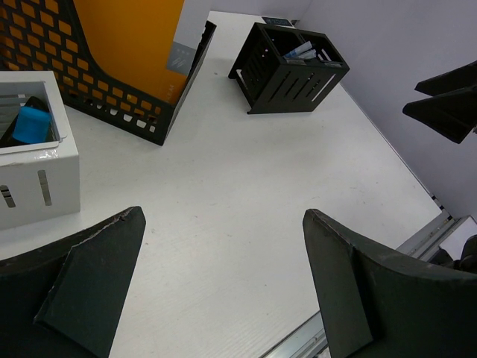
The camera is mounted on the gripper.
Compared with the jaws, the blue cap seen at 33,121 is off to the left.
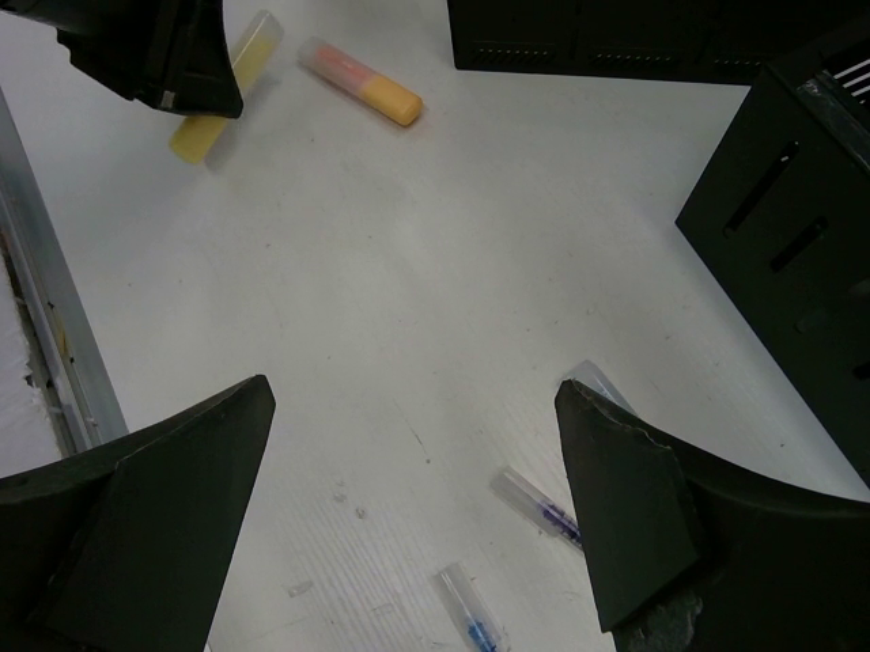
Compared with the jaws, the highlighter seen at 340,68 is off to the left.
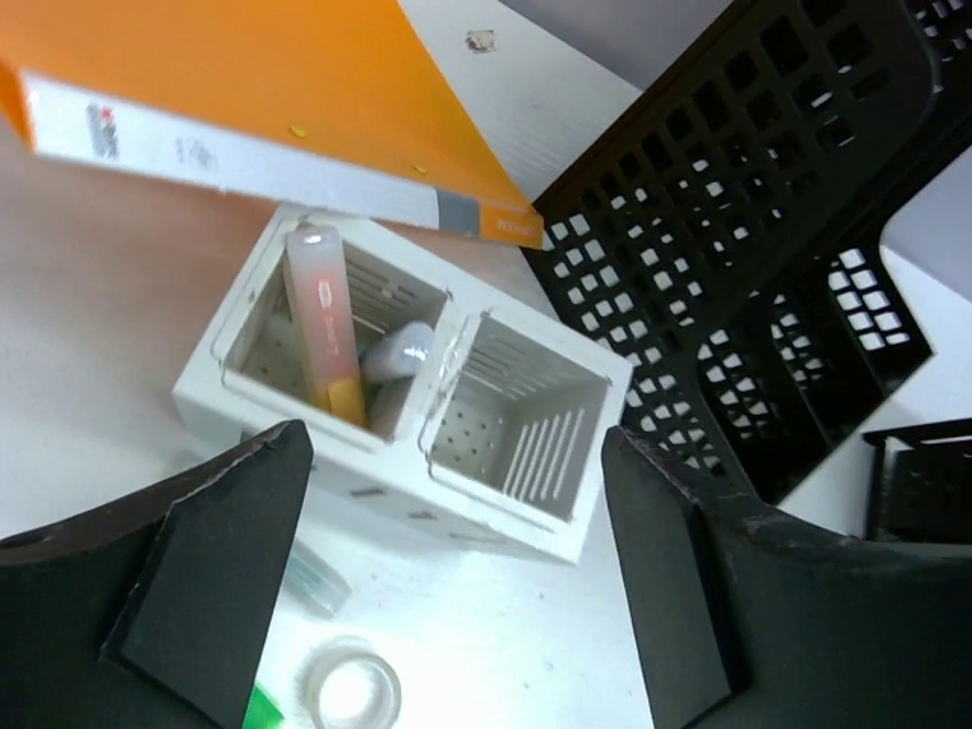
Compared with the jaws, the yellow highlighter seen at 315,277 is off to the left.
